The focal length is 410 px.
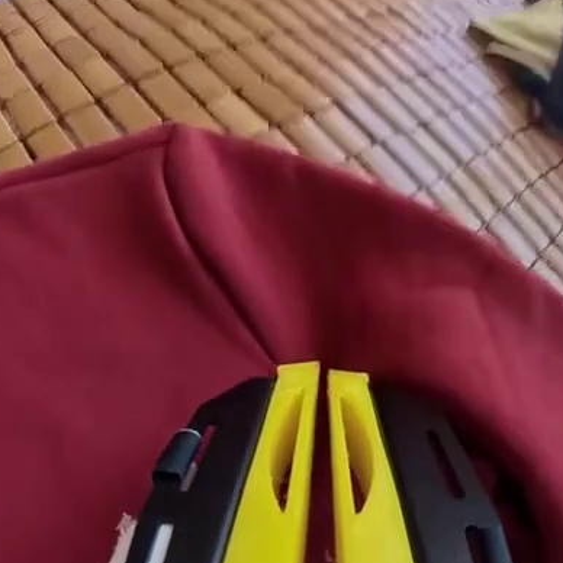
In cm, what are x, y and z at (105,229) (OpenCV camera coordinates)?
(-7.4, -2.3, 16.6)

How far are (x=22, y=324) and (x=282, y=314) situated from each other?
105 millimetres

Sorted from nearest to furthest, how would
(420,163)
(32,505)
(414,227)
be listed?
(32,505)
(414,227)
(420,163)

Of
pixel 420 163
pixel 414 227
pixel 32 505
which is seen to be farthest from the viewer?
pixel 420 163

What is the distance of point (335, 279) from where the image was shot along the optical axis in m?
0.177

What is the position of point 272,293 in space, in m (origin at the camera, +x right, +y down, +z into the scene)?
(-0.004, 0.005, 0.168)

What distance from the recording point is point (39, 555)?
0.113 meters

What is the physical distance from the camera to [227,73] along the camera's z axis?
9.21 inches

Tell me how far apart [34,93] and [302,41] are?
17.1 cm

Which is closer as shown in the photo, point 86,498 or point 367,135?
point 86,498

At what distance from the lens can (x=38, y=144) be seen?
193mm

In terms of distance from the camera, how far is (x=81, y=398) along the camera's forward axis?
13.9 centimetres

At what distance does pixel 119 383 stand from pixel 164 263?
0.164ft

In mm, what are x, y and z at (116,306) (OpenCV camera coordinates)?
(-64, 8, 155)

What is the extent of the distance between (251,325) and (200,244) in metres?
0.038

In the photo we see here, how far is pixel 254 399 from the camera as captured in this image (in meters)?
0.103

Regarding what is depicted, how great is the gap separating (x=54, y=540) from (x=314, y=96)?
0.837 ft

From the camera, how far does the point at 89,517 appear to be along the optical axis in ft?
0.399

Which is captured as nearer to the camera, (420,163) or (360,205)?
(360,205)

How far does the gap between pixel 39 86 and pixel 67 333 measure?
0.531ft

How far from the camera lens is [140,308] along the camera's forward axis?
6.14 inches

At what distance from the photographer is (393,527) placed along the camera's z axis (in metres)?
0.065
